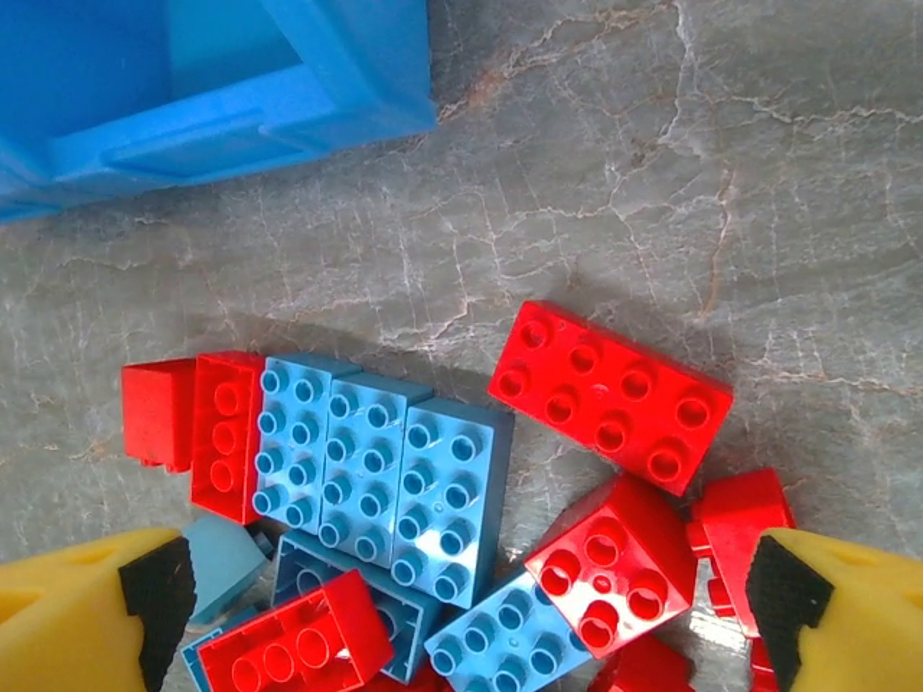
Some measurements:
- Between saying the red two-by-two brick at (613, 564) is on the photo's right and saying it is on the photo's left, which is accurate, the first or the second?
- The first
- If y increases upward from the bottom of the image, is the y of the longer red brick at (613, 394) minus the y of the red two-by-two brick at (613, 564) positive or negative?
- Positive
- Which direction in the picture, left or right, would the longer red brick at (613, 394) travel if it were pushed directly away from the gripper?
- Right
